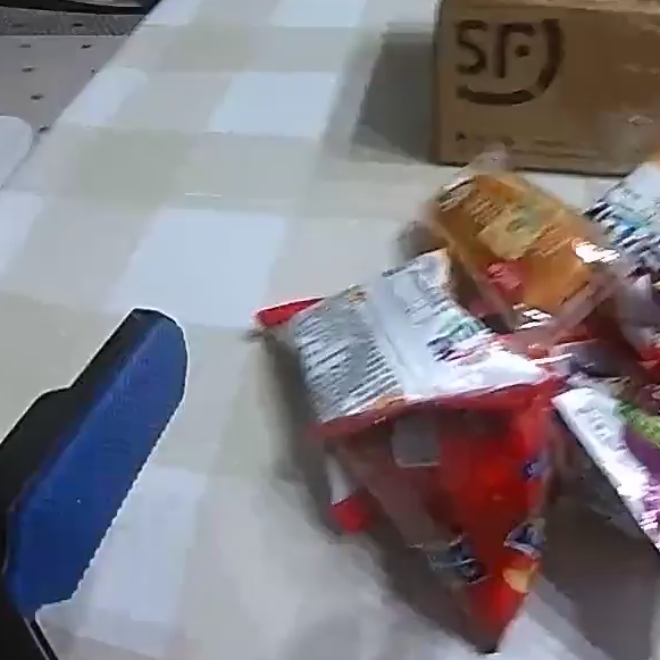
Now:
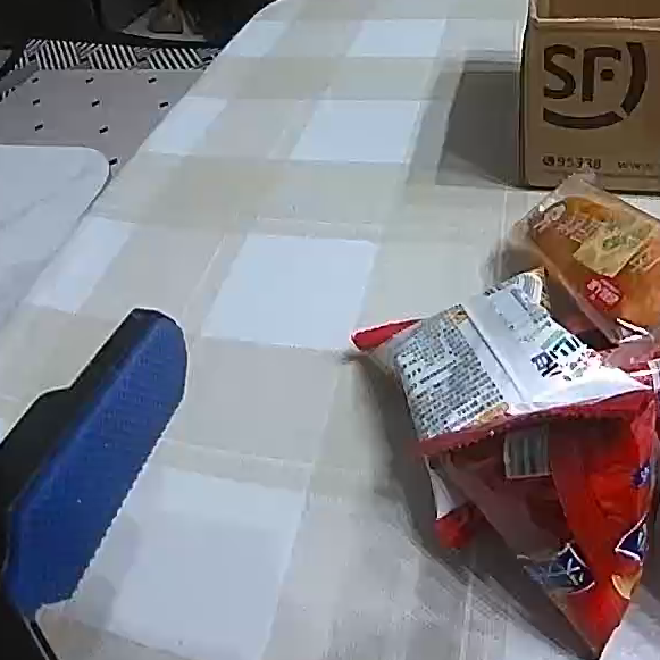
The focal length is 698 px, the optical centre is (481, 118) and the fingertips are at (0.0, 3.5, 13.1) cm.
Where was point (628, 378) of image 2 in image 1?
[528, 366]
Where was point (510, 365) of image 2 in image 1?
[406, 349]
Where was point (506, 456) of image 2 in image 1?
[395, 443]
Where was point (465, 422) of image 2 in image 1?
[360, 406]
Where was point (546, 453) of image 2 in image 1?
[435, 442]
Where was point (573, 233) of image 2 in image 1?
[478, 213]
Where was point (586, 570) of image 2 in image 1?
[478, 563]
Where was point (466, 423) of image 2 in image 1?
[361, 407]
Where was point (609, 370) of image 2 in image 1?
[509, 357]
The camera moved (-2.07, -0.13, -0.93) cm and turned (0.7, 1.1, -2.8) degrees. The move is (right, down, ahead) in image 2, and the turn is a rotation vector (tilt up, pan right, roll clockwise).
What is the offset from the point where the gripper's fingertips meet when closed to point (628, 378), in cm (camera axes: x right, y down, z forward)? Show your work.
Match in image 1: (528, 366)
Lens distortion: too large to triangulate
Depth by eye ≈ 25.5 cm
Right of the camera ≈ 5.7 cm
Down from the camera ≈ 10.2 cm
Offset = (right, down, depth) − fingertips = (5.7, 10.2, 25.5) − (0.0, 3.5, 13.1) = (5.7, 6.7, 12.4) cm
Between the fingers? no
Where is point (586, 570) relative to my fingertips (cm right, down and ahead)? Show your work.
Match in image 1: (478, 563)
Lens distortion: too large to triangulate
Depth by eye ≈ 20.2 cm
Right of the camera ≈ 3.6 cm
Down from the camera ≈ 15.6 cm
Offset = (right, down, depth) − fingertips = (3.6, 15.6, 20.2) − (0.0, 3.5, 13.1) = (3.6, 12.1, 7.1) cm
Between the fingers? no
